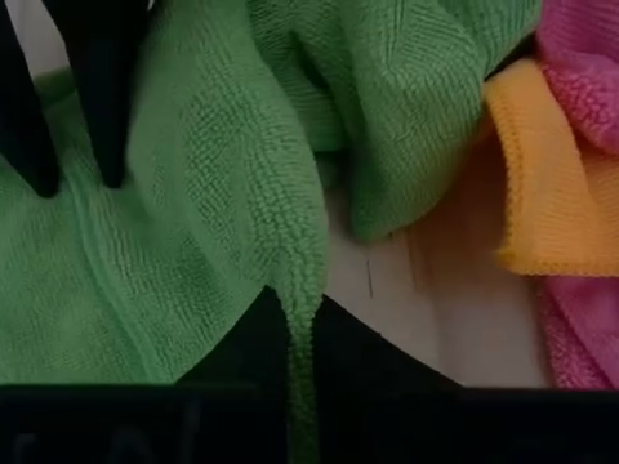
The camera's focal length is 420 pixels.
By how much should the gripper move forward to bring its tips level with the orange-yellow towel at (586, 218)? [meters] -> 0.024 meters in the pointing direction.
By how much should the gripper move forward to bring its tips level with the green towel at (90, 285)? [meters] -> 0.039 meters in the pointing direction.
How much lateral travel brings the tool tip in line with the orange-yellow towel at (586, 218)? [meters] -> I'd say 0.089 meters right.
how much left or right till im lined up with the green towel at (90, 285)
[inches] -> Approximately 2.8 inches left.
